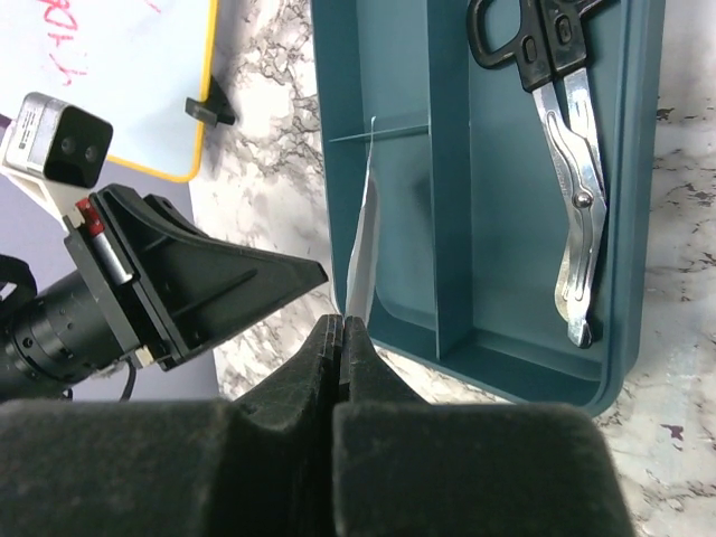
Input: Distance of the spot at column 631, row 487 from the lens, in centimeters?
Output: Approx. 16.6 centimeters
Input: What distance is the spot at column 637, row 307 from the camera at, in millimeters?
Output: Approx. 142 millimeters
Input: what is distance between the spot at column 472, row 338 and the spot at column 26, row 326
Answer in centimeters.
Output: Approx. 23.2 centimeters
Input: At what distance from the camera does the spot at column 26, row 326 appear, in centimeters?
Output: Approx. 23.0 centimeters
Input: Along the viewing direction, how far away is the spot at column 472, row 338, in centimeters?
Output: Approx. 21.0 centimeters
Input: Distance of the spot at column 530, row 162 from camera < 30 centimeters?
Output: Yes
